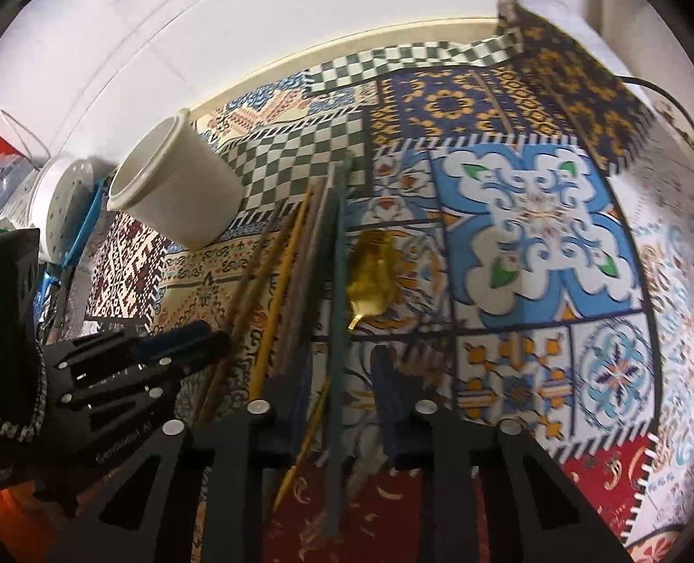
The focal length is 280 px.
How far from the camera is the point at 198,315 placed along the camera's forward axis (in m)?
0.192

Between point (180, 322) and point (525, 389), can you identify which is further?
point (180, 322)

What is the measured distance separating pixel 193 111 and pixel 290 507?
0.438 meters

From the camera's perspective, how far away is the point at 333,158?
0.664 feet

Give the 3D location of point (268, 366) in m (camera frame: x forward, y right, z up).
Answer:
(0.157, -0.047, -0.051)

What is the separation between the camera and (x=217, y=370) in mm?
169

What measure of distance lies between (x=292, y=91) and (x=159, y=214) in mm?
199

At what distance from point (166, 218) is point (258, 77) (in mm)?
218

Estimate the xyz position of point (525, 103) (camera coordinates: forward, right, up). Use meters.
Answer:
(0.168, 0.155, 0.154)

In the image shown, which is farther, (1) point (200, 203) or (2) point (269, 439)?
(1) point (200, 203)

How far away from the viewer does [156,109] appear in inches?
10.91

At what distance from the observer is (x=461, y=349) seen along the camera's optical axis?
0.127 metres

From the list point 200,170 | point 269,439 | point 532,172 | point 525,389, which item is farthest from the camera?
point 200,170

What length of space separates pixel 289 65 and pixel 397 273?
280 millimetres

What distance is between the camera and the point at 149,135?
17.1cm

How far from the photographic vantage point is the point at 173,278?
0.219m

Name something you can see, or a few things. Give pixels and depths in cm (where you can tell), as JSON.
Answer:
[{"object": "patchwork tablecloth", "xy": [527, 222], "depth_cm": 13.7}, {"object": "white perforated container", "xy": [64, 204]}, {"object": "dark green chopstick", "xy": [339, 303], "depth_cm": 15.7}, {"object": "gold spoon", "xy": [373, 276], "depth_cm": 14.2}]

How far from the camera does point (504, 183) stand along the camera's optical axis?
5.90 inches
